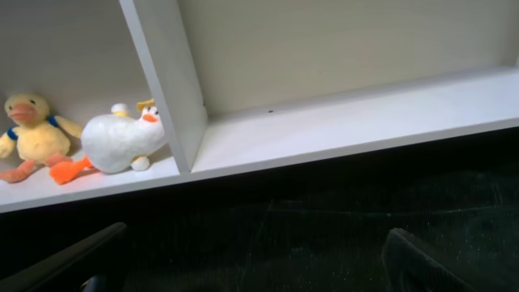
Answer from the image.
**Question:** How much further along its pointing direction must the tool tip go to reach the level of the white divider at [166, 81]? Roughly is fine. Reply in plain English.
**Answer:** The approach-axis offset between the TCP and the white divider at [166, 81] is 22 centimetres.

**Question:** What's the lateral misalignment of the white divider at [166, 81] relative to the jaws? Roughly is fine. Reply in plain English.
**Answer:** Laterally, the white divider at [166, 81] lies away from the gripper tips by 11 centimetres to the left.

